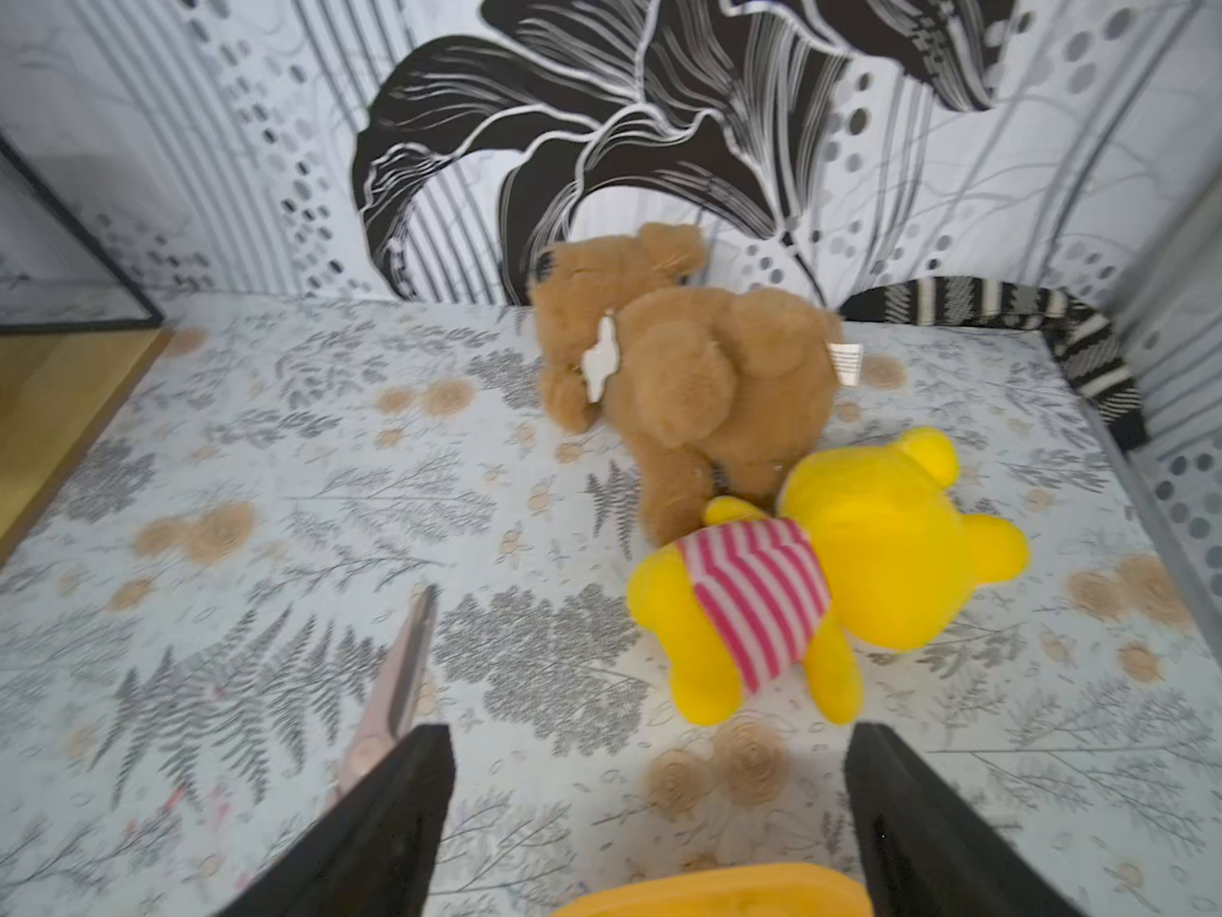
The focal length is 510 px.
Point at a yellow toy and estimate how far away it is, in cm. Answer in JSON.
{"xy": [751, 597], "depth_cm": 23.3}
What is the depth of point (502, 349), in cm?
44.4
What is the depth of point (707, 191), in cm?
41.1
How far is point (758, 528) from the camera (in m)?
0.259
